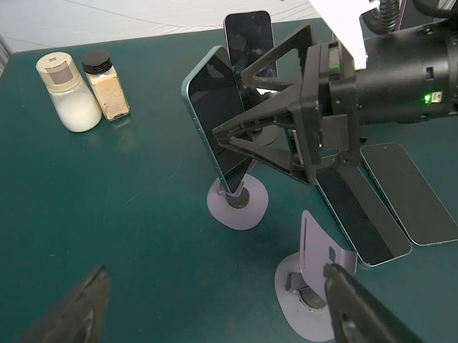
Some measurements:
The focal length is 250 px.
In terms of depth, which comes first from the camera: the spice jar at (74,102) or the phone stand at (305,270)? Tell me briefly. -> Should be the phone stand.
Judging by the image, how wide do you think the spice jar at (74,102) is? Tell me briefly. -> My estimate is 5.4 centimetres.
